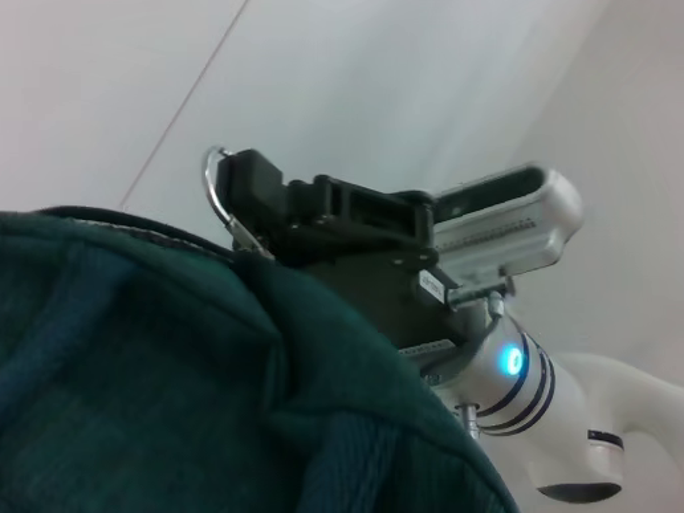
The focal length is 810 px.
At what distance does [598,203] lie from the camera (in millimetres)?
1692

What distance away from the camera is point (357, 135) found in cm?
99.1

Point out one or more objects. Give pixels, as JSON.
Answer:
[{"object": "bag", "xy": [149, 414]}, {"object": "ring", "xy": [208, 184]}]

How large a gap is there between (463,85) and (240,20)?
60.2 centimetres

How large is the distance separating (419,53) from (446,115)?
213 millimetres

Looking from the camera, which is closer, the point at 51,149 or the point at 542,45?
the point at 51,149

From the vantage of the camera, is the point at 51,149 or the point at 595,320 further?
the point at 595,320

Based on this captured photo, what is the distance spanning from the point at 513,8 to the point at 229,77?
2.196 ft

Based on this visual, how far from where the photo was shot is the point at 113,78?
59.2 centimetres

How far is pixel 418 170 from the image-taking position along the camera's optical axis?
4.078 ft

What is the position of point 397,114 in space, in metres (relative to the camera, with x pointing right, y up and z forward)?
(0.072, 0.186, 1.064)

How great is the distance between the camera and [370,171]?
1.086 meters

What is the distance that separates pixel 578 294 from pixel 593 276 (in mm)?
48

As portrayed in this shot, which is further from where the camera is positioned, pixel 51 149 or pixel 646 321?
pixel 646 321

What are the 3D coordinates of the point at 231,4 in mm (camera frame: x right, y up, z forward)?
(-90, 205, 665)

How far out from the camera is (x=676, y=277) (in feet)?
5.429

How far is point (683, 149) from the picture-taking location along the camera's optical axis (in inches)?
66.01

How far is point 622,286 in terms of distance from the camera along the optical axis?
5.464ft
